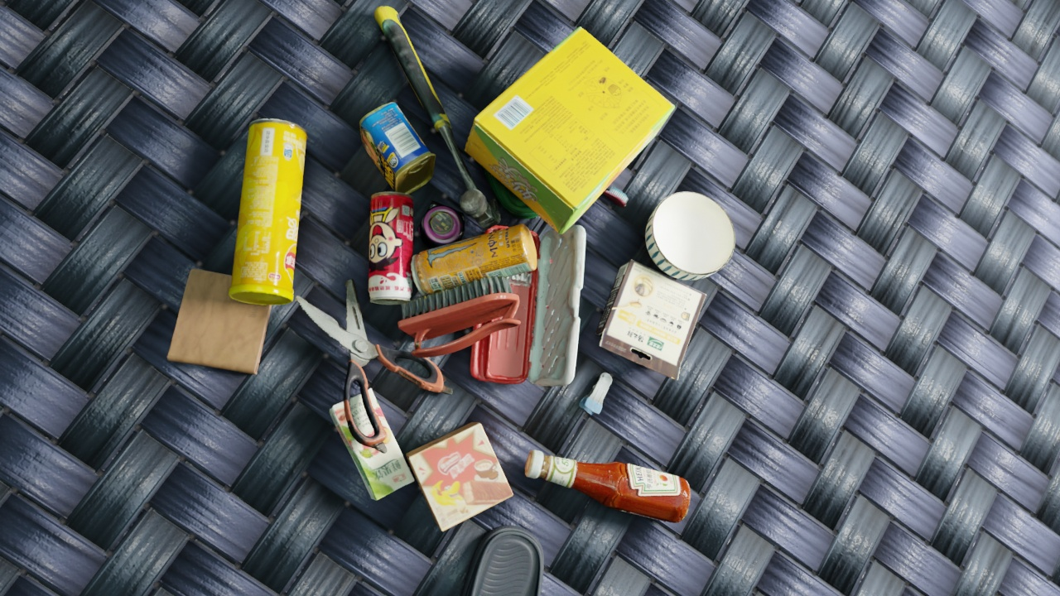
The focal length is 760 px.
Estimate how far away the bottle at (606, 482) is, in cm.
94.4
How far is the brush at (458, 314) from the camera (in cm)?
90.8
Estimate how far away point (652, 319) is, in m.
0.96
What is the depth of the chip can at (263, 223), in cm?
90.0
